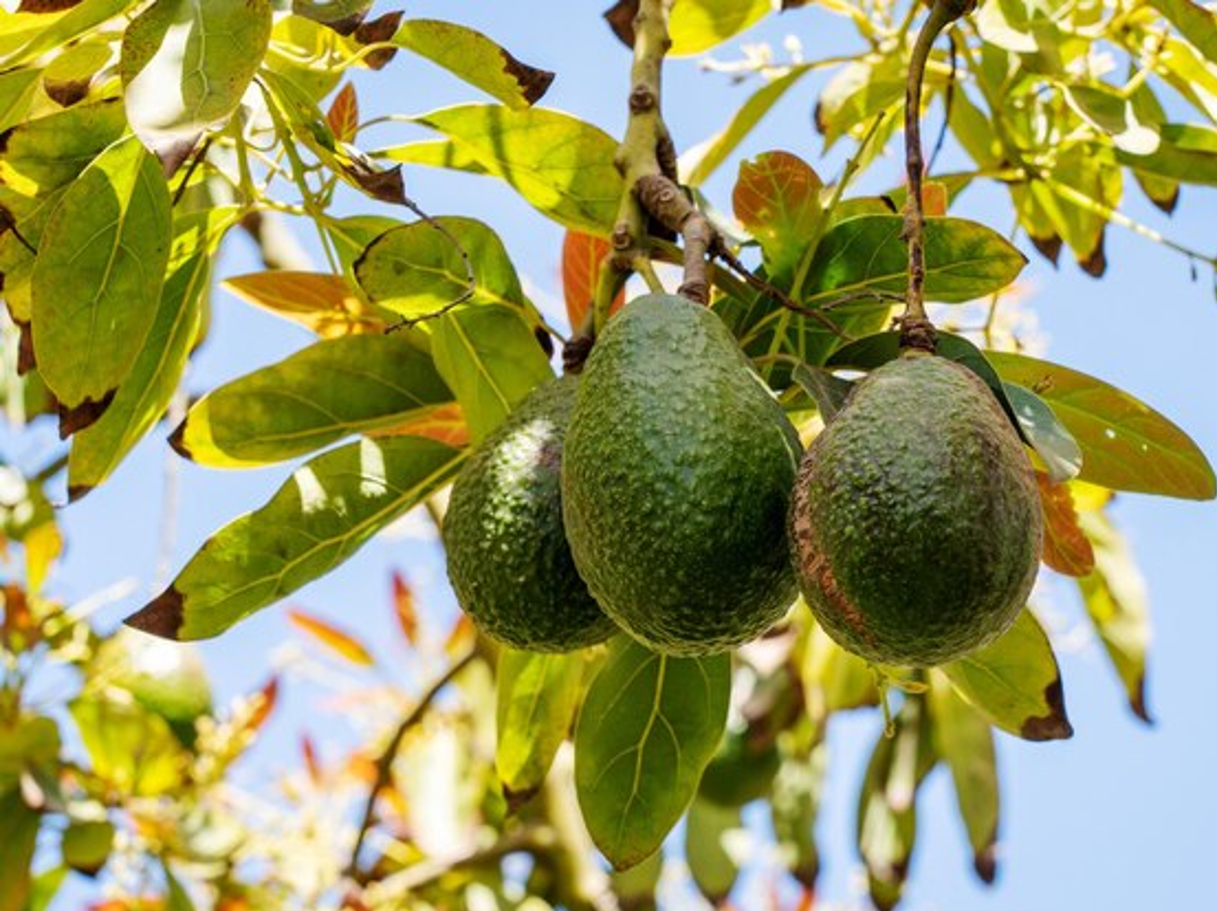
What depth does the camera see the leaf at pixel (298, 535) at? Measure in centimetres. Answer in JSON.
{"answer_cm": 89}
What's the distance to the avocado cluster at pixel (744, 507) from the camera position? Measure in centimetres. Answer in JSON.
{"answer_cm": 76}
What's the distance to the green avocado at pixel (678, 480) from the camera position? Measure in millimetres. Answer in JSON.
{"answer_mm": 758}
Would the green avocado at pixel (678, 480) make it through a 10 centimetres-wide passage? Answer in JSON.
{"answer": true}
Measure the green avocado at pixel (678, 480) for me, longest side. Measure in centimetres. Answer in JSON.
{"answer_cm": 10}
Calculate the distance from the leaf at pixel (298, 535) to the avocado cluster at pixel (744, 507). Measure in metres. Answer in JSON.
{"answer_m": 0.19}
